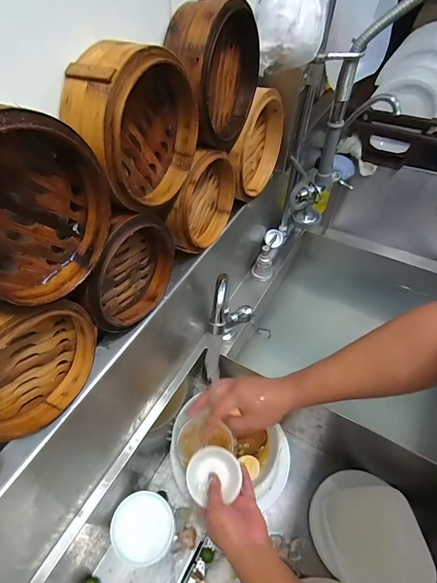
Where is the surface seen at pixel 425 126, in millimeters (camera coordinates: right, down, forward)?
(546, -433, 913)

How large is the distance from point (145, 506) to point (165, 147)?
1.911 feet

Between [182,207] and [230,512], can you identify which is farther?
[230,512]

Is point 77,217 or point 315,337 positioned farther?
point 315,337

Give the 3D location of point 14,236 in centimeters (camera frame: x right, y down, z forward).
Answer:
(-16.6, -4.4, 25.5)

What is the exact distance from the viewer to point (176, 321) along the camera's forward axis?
2.202 ft

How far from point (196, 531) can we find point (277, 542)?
6.19 inches

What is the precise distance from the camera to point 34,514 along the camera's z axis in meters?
0.616

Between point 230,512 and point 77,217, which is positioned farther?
point 230,512

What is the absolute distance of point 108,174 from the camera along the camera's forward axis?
29.2cm

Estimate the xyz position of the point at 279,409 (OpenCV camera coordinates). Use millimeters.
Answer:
(89, 174, 468)

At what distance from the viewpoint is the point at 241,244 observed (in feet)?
2.455

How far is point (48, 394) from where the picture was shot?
349mm

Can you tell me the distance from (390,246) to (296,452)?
871 mm

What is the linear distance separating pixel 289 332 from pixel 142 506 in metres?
0.585

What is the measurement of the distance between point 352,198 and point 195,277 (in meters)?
0.742

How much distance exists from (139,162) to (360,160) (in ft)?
3.016

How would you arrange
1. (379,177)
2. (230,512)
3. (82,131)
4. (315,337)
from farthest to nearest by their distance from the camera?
(379,177), (315,337), (230,512), (82,131)

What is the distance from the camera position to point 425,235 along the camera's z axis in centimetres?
115.9

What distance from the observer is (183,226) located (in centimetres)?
44.2

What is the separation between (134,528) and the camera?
526 mm

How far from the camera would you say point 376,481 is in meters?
0.609

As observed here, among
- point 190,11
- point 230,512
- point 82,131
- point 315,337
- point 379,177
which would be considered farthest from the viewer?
point 379,177
